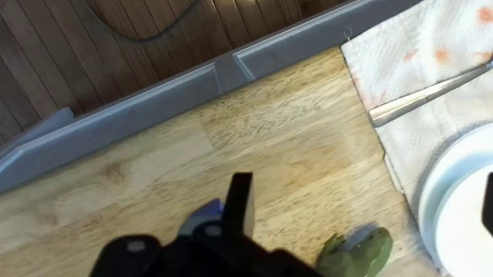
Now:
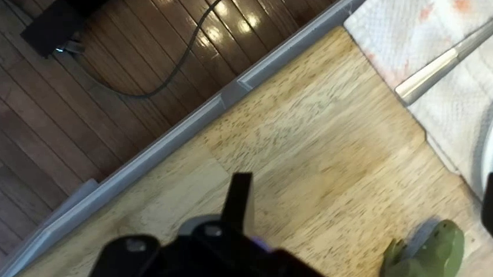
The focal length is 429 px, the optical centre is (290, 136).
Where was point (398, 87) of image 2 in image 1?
[372, 110]
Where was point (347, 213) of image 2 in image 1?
[303, 203]
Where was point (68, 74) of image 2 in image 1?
[68, 0]
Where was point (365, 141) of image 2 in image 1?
[334, 148]
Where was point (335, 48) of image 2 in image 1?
[328, 65]
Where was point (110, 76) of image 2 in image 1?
[109, 12]
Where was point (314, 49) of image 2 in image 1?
[311, 61]
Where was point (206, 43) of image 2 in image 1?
[210, 5]
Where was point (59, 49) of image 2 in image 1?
out of view
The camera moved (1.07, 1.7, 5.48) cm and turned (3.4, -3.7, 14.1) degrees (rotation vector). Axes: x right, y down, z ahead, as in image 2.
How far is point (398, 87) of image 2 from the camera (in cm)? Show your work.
Same point in image 1: (372, 110)
Lens distortion: small
Corrected for the turn = (372, 110) rotated by (-3.4, 3.7, -14.1) degrees = (395, 112)
Parallax in y = 112 - 87 = 25 px
Pixels from centre = 112 - 136 = -24 px
Depth = (focal length · move down - pixels from centre · move ahead) / parallax = (429 · 1.7 - (-24) · 5.48) / 25 = (729.3 - (-131.52)) / 25 = 860.82 / 25 = 34.4 cm
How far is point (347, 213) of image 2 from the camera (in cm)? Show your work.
Same point in image 1: (303, 203)
Lens distortion: small
Corrected for the turn = (303, 203) rotated by (-3.4, 3.7, -14.1) degrees = (350, 221)
Parallax in y = 221 - 213 = 8 px, too small to triangulate
Estimated depth ≈ 35.5 cm
